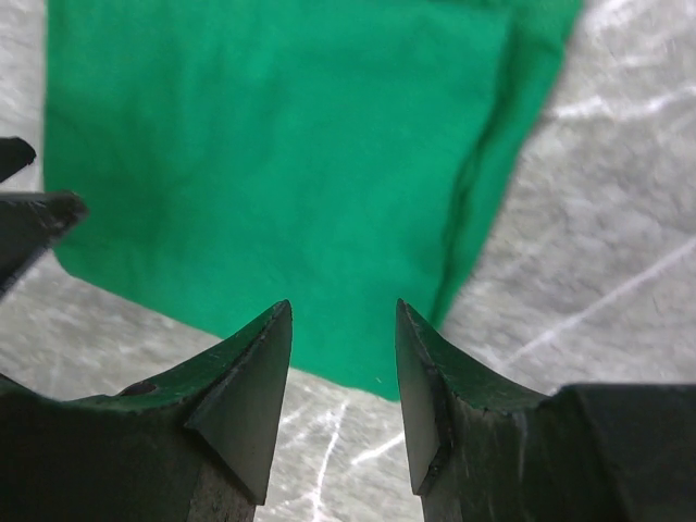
Is the green cloth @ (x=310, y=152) on the left or right of the gripper as seen in the photo?
Left.

how far till the fingertips are even with the green cloth
9.3 centimeters.

